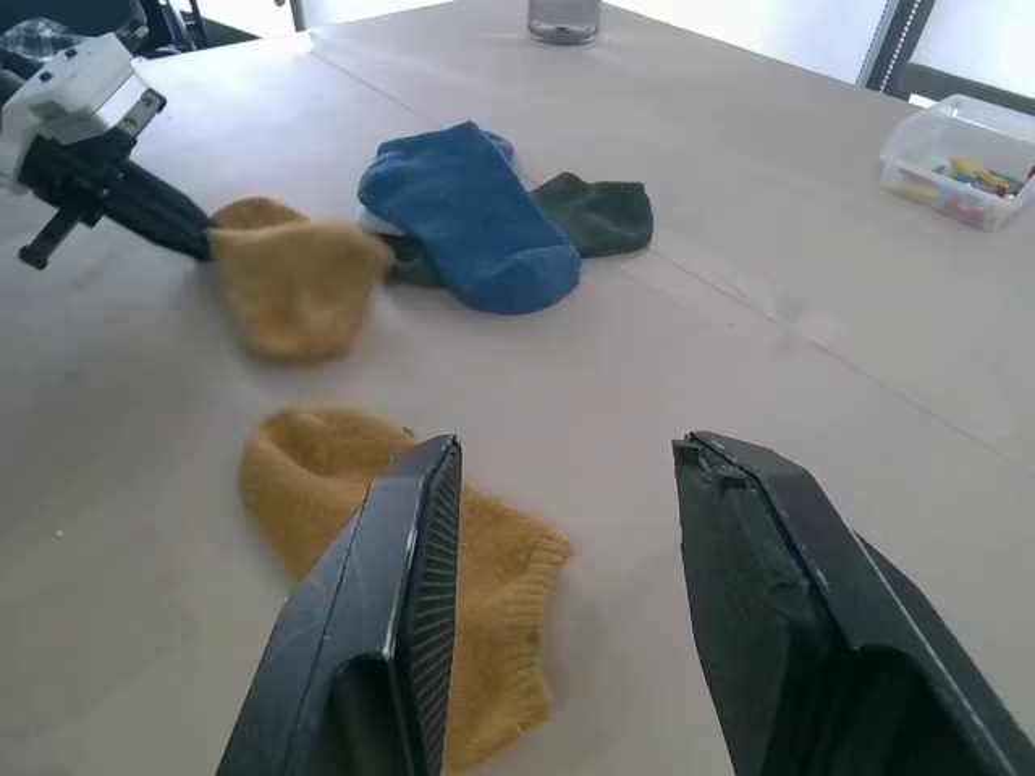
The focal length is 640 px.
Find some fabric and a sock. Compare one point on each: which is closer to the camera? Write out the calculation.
Fabric: pixel (299, 275), depth ≈ 33.8 cm
Sock: pixel (443, 185), depth ≈ 38.2 cm
Comparison: 33.8 < 38.2
Closer to the camera: fabric
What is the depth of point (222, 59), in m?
0.644
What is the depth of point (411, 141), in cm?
40.0
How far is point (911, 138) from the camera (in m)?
0.487
